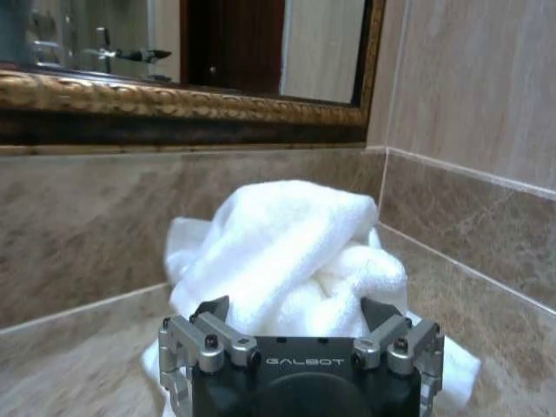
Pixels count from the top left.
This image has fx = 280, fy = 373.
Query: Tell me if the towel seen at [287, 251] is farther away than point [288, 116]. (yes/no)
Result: no
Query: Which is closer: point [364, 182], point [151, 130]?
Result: point [151, 130]
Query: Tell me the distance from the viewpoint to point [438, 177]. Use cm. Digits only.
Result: 48.5
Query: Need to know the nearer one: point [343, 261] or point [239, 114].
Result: point [343, 261]
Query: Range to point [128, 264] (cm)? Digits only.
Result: 30.2
